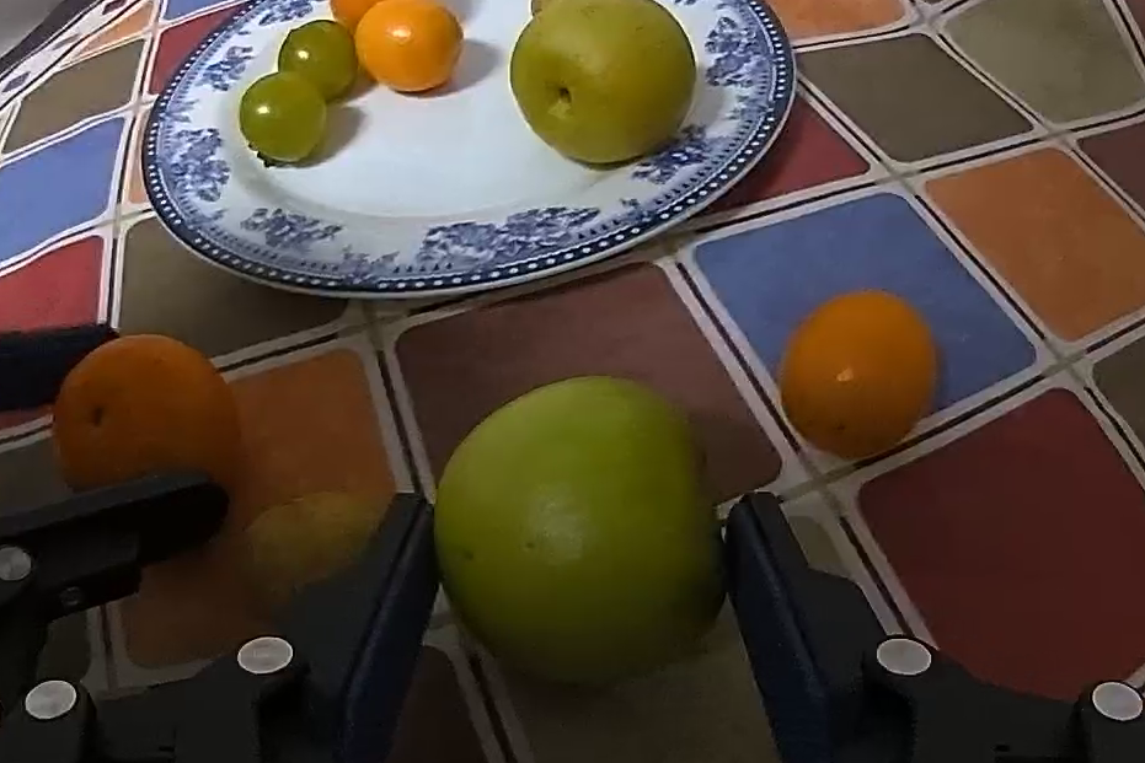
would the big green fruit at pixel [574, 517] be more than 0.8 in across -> yes
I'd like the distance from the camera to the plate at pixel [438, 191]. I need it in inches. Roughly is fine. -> I'd estimate 8 in.
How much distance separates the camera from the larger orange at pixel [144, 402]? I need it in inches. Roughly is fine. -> Approximately 5 in.
